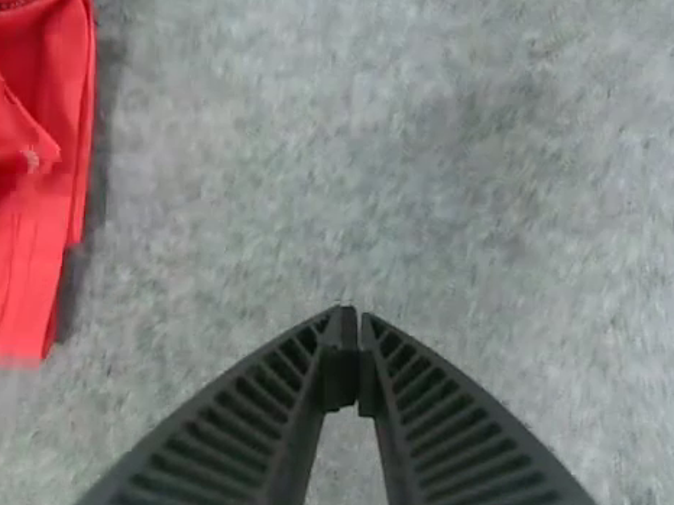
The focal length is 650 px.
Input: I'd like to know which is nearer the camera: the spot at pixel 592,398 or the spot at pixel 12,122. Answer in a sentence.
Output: Comparing the spot at pixel 592,398 and the spot at pixel 12,122, the smaller distance from the camera belongs to the spot at pixel 12,122.
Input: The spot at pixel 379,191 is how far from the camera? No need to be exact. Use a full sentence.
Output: The distance from the camera to the spot at pixel 379,191 comes out to 0.28 meters.
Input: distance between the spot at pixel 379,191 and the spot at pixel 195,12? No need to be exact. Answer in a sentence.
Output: A straight line from the spot at pixel 379,191 to the spot at pixel 195,12 would be 0.11 meters long.
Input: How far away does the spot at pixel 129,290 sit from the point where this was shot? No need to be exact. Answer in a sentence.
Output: The z-distance from the camera to the spot at pixel 129,290 is 0.27 meters.
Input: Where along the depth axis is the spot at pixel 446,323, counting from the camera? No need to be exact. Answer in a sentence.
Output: Seen from the camera, the spot at pixel 446,323 lies at a depth of 0.29 meters.
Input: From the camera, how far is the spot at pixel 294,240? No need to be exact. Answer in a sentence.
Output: From where the picture was taken, the spot at pixel 294,240 is about 0.28 meters away.
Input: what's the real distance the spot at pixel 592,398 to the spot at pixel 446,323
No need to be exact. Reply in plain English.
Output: Straight-line distance, the spot at pixel 592,398 to the spot at pixel 446,323: 0.08 meters.
